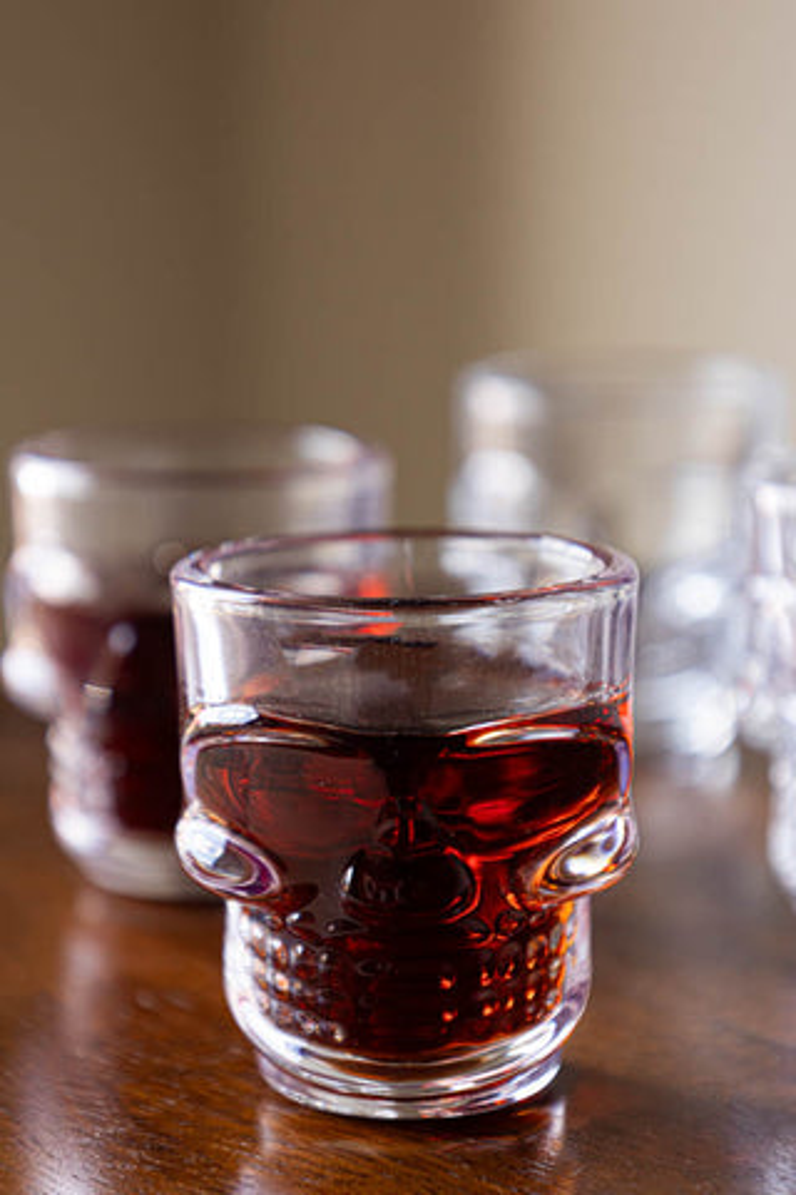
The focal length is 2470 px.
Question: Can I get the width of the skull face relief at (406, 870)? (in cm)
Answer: 4.7cm

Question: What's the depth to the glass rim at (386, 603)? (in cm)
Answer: 25.3cm

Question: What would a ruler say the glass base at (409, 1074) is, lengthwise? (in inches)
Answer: 1.3in

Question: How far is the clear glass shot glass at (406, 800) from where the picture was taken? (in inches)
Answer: 10.1in

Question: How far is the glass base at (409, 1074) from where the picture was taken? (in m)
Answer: 0.265m

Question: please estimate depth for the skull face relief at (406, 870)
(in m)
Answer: 0.258m

